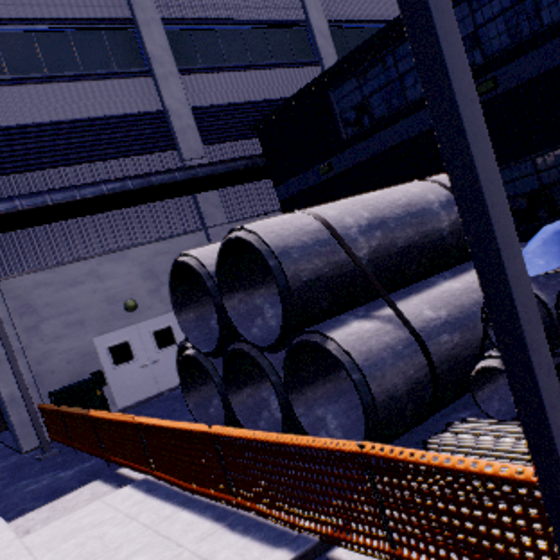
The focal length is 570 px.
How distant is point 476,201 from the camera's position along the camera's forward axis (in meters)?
2.74

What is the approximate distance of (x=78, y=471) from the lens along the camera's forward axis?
13.0 metres

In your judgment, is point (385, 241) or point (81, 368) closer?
point (385, 241)

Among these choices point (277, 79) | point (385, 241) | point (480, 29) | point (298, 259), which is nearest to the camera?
point (298, 259)

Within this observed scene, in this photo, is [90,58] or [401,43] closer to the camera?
[401,43]

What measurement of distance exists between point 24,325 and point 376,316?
43.6 feet

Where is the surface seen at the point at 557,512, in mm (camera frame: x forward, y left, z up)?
(2816, -1449, -1212)

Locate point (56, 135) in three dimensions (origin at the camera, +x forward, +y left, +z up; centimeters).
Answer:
(1943, 707, 459)

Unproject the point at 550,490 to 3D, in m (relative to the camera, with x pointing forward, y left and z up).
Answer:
(2.82, -1.41, -1.10)

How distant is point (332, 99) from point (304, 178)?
9.25 ft

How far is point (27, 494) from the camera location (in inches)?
490

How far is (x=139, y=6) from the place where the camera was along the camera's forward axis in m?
21.4

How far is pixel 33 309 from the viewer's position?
18.2m

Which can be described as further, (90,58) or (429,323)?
(90,58)

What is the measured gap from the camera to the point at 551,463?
2767mm

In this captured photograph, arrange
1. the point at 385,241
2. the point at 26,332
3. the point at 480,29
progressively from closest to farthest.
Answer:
the point at 385,241
the point at 480,29
the point at 26,332

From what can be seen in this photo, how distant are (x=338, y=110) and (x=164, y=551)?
43.6 feet

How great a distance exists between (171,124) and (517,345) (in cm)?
2019

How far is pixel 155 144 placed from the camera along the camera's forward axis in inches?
833

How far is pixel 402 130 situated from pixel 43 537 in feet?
39.3

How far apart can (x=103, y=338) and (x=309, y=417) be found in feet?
39.3

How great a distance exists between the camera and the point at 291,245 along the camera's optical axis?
858 cm

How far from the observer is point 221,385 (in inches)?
434
